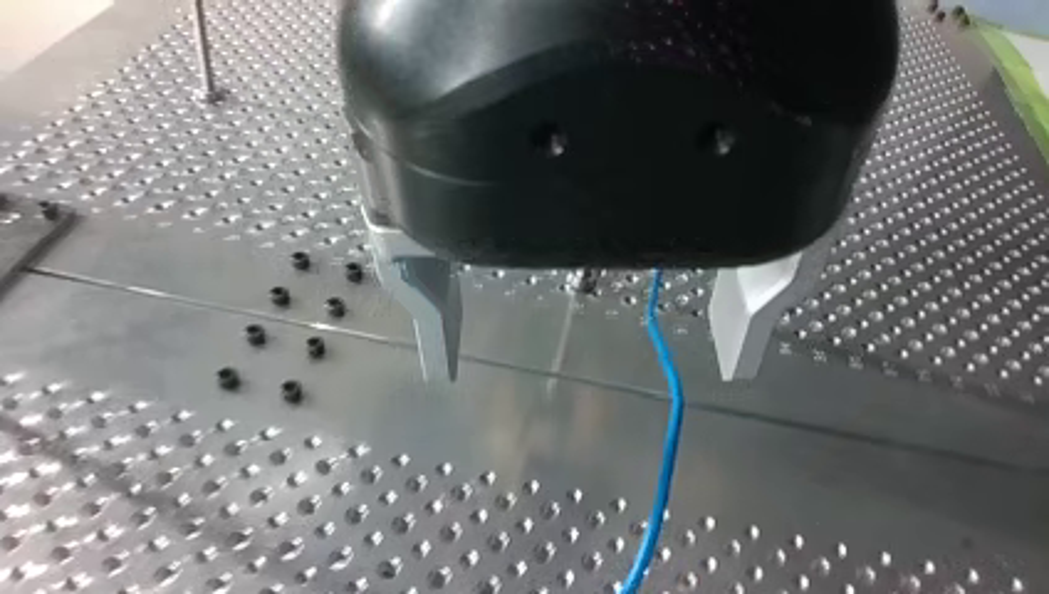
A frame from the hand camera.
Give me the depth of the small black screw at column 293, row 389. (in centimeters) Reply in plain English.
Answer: It's about 35.4 cm away.
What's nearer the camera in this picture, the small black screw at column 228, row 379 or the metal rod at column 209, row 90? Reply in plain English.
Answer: The closer one is the small black screw.
